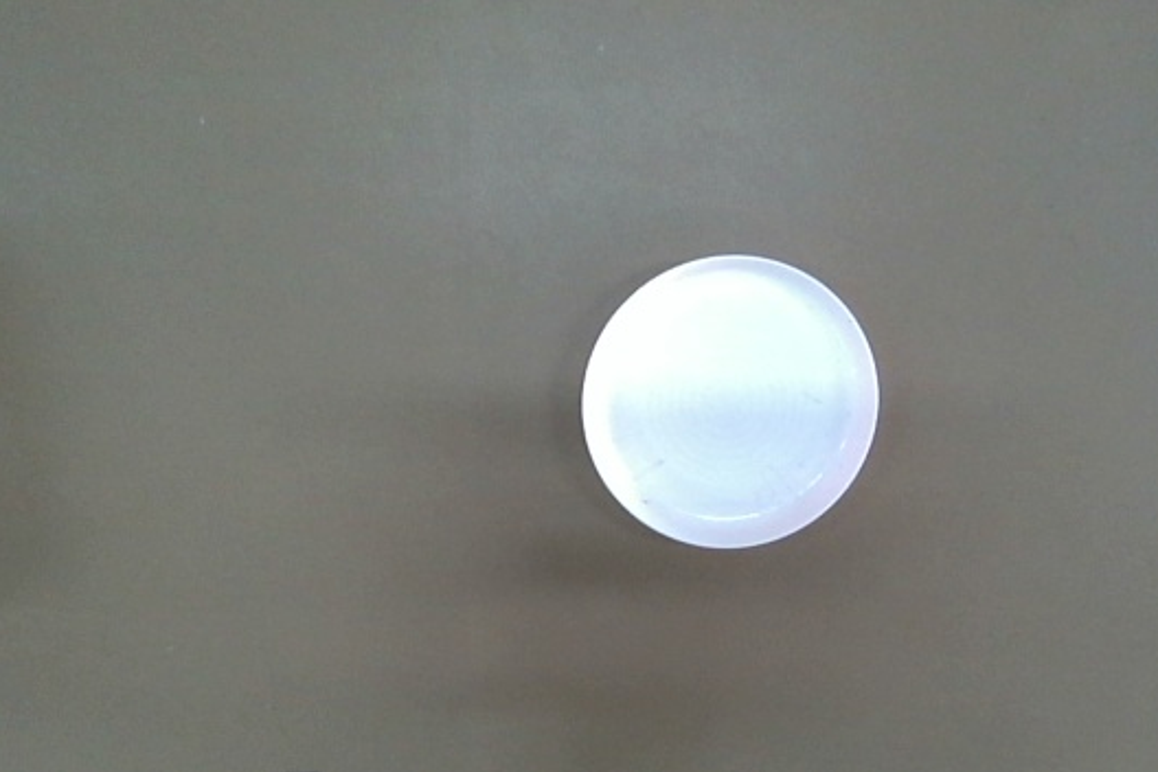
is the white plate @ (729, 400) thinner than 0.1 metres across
no
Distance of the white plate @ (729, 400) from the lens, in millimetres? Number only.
546
